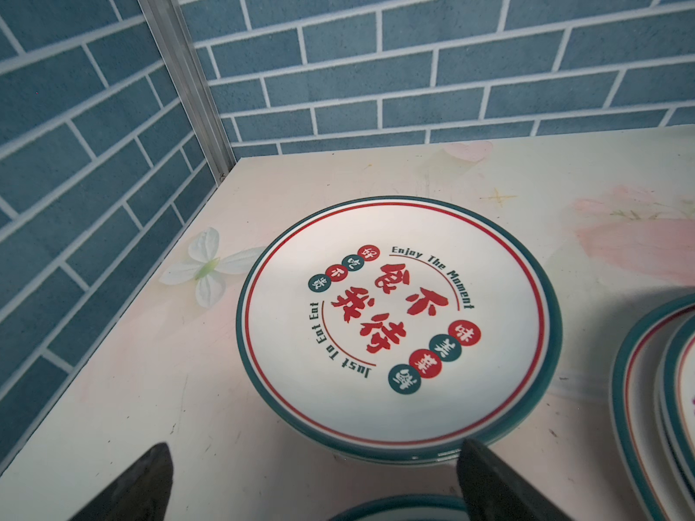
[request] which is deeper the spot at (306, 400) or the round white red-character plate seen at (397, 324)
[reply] The round white red-character plate seen at (397, 324) is more distant.
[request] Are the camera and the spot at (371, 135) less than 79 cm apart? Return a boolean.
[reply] True
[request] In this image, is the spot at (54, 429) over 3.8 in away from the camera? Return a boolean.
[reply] True
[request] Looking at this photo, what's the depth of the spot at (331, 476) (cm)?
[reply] Somewhere near 15.0 cm.
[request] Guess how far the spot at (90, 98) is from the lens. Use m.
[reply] I'd say 0.296 m.
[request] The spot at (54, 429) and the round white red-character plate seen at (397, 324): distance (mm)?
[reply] My estimate is 251 mm.
